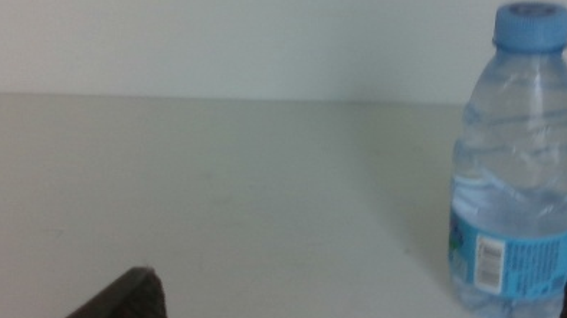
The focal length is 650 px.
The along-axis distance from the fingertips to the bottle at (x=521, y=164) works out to 17 centimeters.
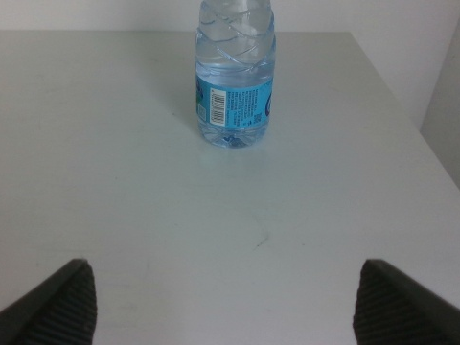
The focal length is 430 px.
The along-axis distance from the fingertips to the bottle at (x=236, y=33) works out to 23 centimeters.
